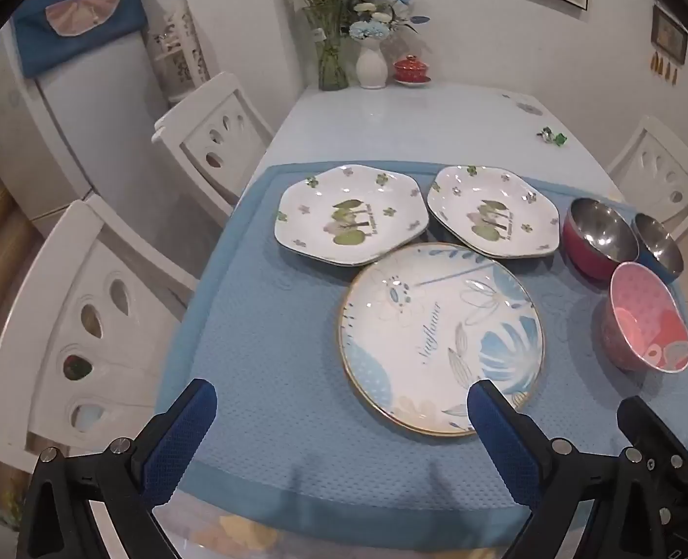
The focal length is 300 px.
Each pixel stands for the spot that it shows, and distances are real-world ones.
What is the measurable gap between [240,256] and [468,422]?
319 mm

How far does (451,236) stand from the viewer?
358 mm

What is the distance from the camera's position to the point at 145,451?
5.9 cm

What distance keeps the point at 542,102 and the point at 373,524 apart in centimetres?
121.0

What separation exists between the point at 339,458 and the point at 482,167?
0.422 meters

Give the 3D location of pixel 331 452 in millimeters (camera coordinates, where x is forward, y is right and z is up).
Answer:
(224, -10, -146)

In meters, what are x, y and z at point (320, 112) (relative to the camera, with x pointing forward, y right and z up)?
(0.654, -0.056, 0.410)

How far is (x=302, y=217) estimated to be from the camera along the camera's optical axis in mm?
390

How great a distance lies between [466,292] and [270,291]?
0.215 meters

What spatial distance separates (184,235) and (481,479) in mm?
1235

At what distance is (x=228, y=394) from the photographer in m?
0.261

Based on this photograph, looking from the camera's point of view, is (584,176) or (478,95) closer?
(584,176)

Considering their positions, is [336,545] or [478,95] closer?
[336,545]

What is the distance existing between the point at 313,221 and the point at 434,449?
30.2 cm

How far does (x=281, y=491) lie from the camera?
8.01 inches

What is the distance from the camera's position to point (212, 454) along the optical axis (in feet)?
0.734

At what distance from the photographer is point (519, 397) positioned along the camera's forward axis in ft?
0.693

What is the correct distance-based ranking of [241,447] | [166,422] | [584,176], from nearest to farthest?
[166,422] < [241,447] < [584,176]

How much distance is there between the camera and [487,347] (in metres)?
0.265

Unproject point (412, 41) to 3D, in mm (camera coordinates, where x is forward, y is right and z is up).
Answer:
(694, 211, 736)

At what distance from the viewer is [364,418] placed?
241 millimetres

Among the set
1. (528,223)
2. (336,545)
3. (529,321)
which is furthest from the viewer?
(528,223)

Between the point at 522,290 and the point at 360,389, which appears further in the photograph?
the point at 522,290
